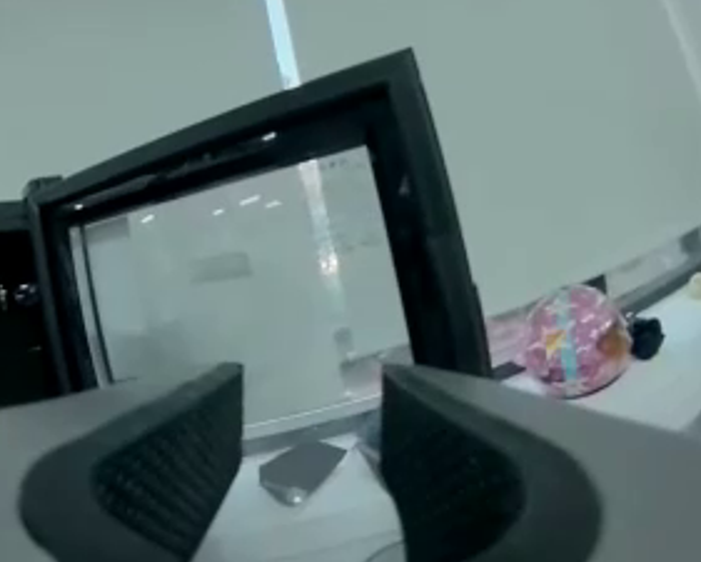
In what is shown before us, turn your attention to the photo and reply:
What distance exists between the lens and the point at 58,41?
699mm

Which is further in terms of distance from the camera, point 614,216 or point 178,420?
point 614,216

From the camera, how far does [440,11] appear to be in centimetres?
91.0

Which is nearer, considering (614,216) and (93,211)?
(93,211)

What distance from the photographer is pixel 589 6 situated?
1027mm

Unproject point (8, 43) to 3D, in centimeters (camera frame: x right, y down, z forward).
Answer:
(-96.8, -60.6, 66.2)

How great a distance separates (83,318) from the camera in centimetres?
33.0

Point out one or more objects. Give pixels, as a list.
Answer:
- door [233,258]

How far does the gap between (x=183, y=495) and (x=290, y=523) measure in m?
0.780

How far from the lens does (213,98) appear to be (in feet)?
2.686

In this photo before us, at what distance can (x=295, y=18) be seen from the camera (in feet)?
2.721

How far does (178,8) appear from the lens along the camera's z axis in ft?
2.494

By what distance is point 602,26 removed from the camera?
104.5cm

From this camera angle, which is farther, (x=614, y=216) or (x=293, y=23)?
(x=614, y=216)

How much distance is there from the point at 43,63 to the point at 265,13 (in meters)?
0.643

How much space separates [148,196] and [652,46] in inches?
71.68

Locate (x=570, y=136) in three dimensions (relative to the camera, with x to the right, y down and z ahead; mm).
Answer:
(700, -414, 1042)
